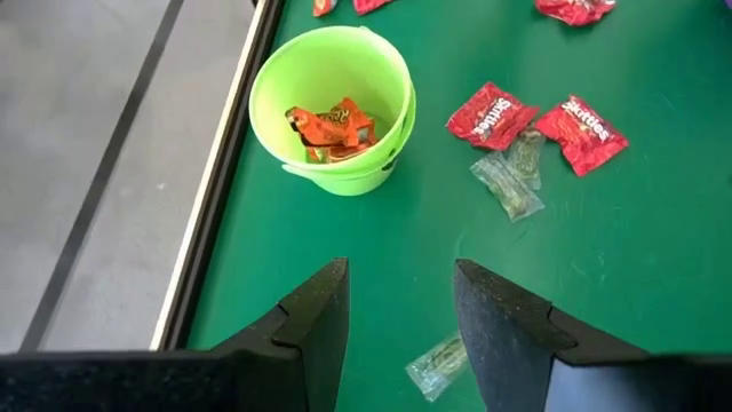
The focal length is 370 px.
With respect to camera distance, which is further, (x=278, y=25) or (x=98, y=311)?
(x=98, y=311)

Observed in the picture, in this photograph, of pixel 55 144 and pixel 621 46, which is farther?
pixel 55 144

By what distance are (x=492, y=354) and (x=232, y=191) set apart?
16.24 inches

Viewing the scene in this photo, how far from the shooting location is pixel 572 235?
373mm

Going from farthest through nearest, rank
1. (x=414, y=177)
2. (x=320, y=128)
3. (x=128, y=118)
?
(x=128, y=118), (x=414, y=177), (x=320, y=128)

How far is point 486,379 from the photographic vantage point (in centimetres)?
8.4

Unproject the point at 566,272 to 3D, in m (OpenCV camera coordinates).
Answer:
(0.194, 0.062, 0.362)

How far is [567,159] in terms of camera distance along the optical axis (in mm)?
392

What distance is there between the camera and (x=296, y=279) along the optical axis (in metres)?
0.399

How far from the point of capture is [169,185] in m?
1.462

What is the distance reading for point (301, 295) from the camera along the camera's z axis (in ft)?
0.259

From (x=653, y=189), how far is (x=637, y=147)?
0.049 meters

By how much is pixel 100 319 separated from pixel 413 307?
1431 mm

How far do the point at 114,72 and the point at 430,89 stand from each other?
185.1 centimetres

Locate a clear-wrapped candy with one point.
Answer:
[437, 365]

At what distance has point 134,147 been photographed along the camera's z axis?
5.097 ft

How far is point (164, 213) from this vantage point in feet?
4.678

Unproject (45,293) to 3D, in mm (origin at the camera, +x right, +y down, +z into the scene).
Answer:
(-1236, 318, 1401)
